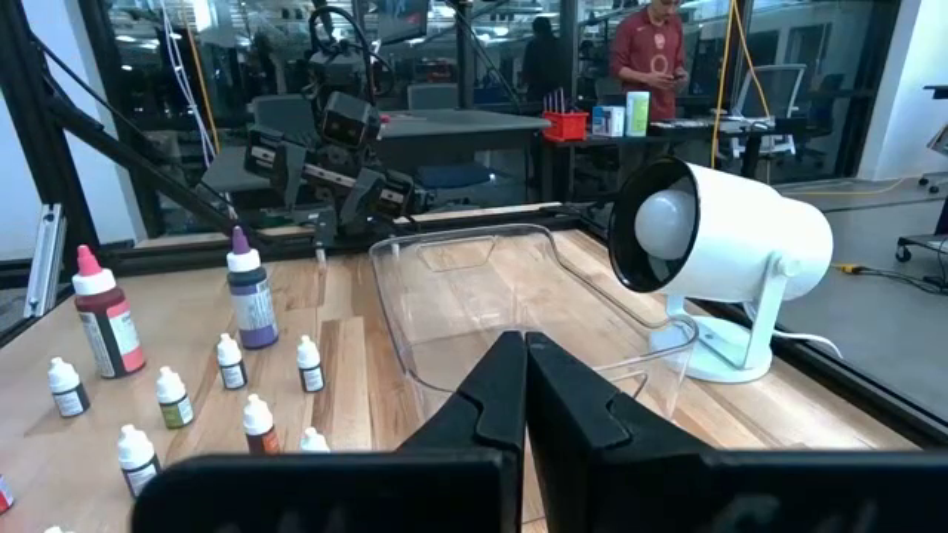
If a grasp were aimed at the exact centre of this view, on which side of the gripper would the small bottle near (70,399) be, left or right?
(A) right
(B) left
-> (B) left
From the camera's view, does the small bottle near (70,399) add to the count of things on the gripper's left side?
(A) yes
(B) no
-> (A) yes
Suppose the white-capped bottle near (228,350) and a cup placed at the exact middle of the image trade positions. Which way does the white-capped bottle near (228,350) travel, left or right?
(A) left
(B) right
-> (B) right
